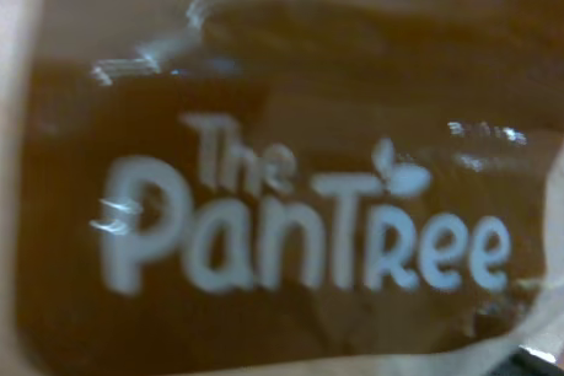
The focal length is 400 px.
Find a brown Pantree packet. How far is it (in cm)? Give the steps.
Pixel: (284, 176)
Endpoints: (20, 191), (545, 188)
Apparent span = √((545 − 20)² + (191 − 188)²) = 525 px
Physical span ≈ 6.3 cm
Distance = focal length × physical span ÷ apparent span = 400 × 6.3 ÷ 525 = 4.8 cm
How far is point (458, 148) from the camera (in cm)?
4.9
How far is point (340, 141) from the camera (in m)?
0.04
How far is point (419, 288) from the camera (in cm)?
5.1
